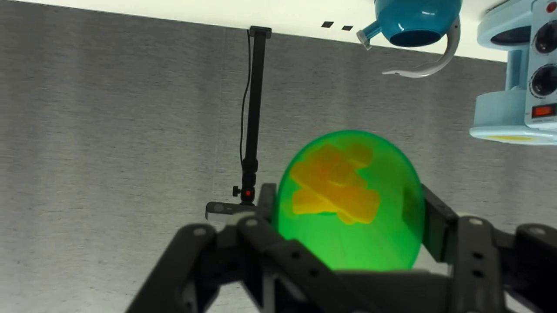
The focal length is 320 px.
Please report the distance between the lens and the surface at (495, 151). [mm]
Roughly 1126 mm.
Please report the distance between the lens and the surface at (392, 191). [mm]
Roughly 156 mm.
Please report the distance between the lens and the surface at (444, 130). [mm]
Roughly 1116 mm.
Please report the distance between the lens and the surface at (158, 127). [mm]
Roughly 1119 mm.
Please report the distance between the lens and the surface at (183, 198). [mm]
Roughly 1108 mm.
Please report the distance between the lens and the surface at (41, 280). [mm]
Roughly 1107 mm.
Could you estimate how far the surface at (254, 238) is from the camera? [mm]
Roughly 110 mm.
